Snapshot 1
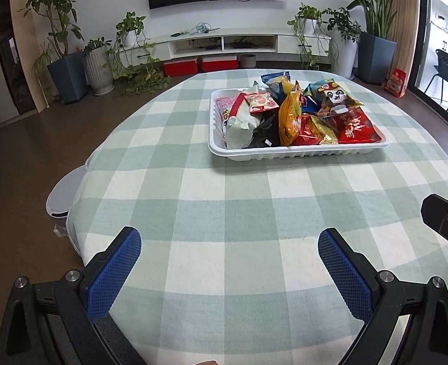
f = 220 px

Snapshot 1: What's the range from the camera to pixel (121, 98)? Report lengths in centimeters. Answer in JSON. {"answer_cm": 184.9}
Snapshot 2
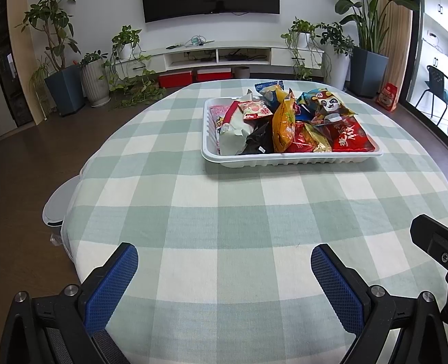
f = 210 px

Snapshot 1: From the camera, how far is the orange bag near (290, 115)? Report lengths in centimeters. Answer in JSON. {"answer_cm": 29.1}
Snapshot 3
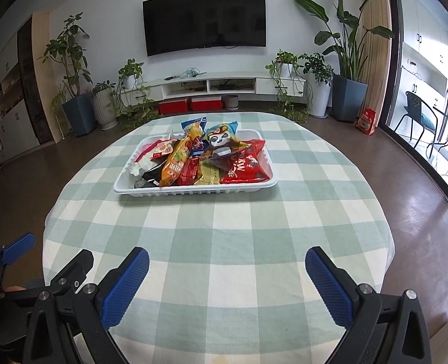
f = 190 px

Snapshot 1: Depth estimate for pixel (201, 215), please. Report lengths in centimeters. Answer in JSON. {"answer_cm": 24.7}
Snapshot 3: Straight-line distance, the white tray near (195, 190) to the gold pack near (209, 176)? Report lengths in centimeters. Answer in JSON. {"answer_cm": 3.3}
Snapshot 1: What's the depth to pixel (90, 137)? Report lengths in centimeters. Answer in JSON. {"answer_cm": 141.8}
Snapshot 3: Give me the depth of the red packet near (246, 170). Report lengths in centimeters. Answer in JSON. {"answer_cm": 30.2}
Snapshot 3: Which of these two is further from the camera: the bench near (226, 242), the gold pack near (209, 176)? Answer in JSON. {"answer": "gold pack"}
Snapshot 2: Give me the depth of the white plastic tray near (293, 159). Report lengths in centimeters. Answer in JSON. {"answer_cm": 27.8}
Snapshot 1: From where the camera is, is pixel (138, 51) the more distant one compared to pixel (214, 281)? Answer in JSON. {"answer": true}
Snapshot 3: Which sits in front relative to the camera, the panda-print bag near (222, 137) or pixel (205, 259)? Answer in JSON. {"answer": "pixel (205, 259)"}
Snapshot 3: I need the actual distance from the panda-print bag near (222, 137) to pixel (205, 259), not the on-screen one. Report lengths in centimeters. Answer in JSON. {"answer_cm": 19.3}
